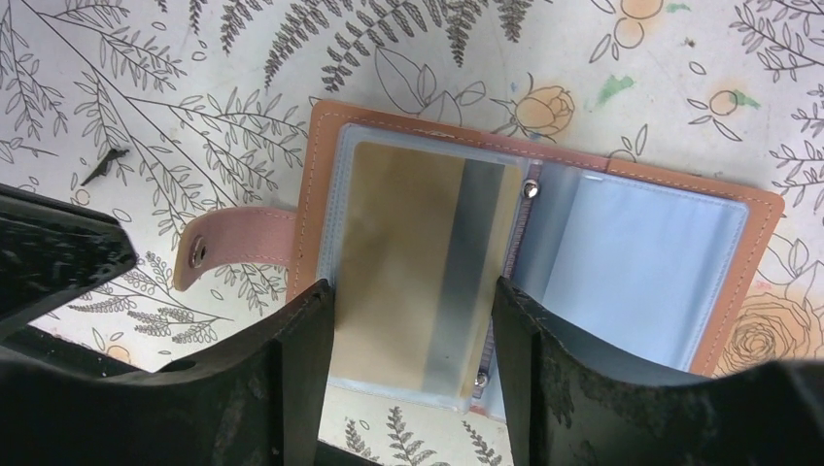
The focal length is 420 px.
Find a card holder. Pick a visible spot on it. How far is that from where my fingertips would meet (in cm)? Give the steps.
Where the fingertips would meet: pixel (413, 289), depth ≈ 14.9 cm
Card holder: pixel (634, 243), depth ≈ 13.9 cm
Forward = object depth - fingertip depth = 13.9 - 14.9 = -1.0 cm
Right of the fingertips ≈ 7.3 cm
Down from the fingertips ≈ -1.7 cm
Total distance = √(forward² + right² + down²) = √((-1.0)² + 7.3² + (-1.7)²) = 7.6 cm
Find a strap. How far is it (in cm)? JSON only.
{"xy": [235, 235], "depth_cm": 15.2}
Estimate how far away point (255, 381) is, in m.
0.07
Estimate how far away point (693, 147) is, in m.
0.14
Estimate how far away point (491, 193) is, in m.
0.14
